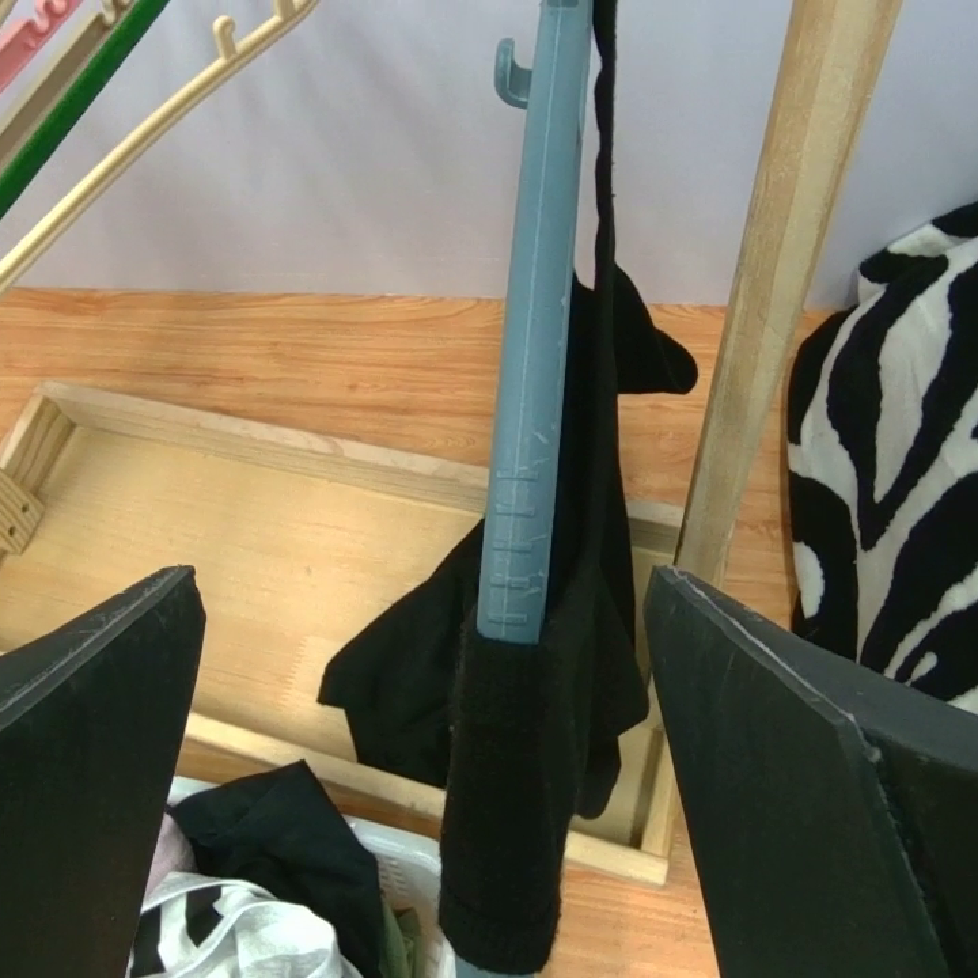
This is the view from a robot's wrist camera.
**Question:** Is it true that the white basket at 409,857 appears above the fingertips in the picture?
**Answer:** no

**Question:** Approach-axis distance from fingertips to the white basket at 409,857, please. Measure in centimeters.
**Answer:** 6.4 cm

